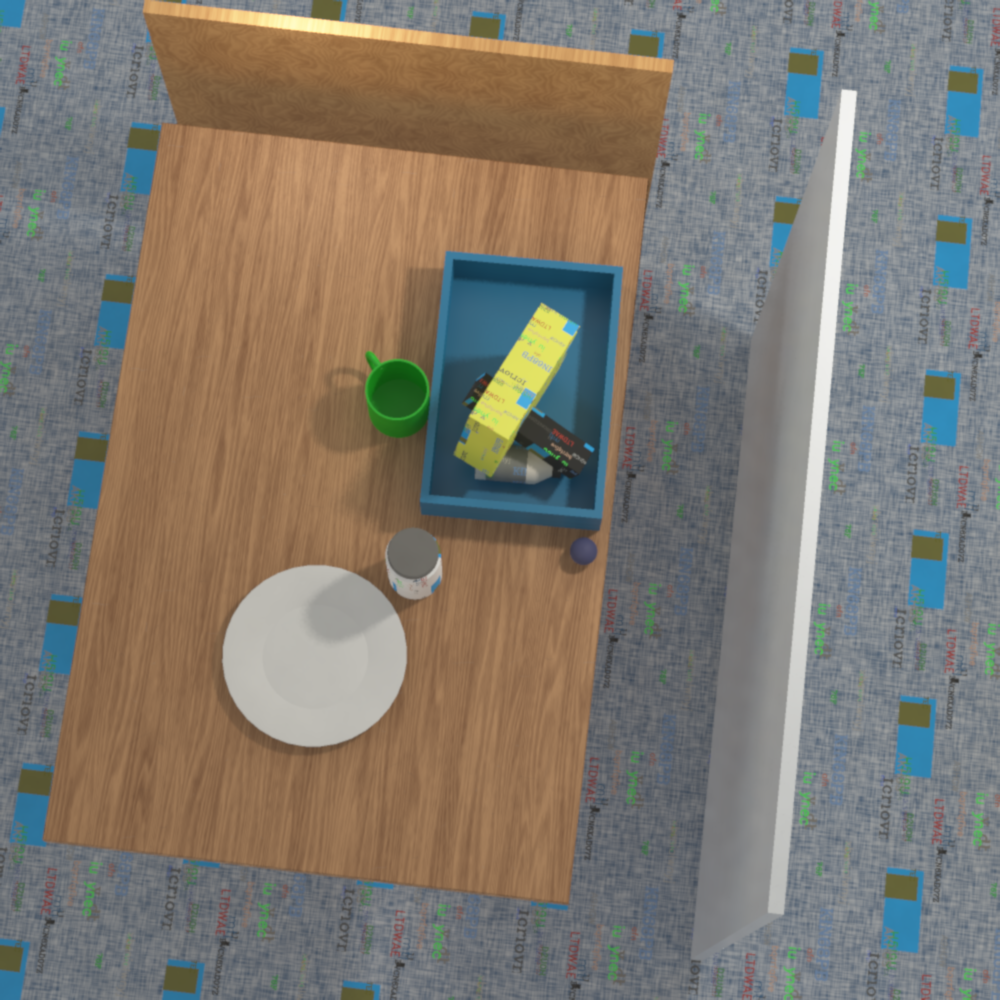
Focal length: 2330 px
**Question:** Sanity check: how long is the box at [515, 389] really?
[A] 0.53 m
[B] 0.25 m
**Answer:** B

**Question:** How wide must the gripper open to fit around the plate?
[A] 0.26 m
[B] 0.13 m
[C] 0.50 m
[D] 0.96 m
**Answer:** A

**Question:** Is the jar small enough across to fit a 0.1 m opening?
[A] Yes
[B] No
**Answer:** A

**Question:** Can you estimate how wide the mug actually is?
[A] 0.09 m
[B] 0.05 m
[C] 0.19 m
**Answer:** A

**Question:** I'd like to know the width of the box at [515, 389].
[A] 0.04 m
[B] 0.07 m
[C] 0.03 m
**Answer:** B

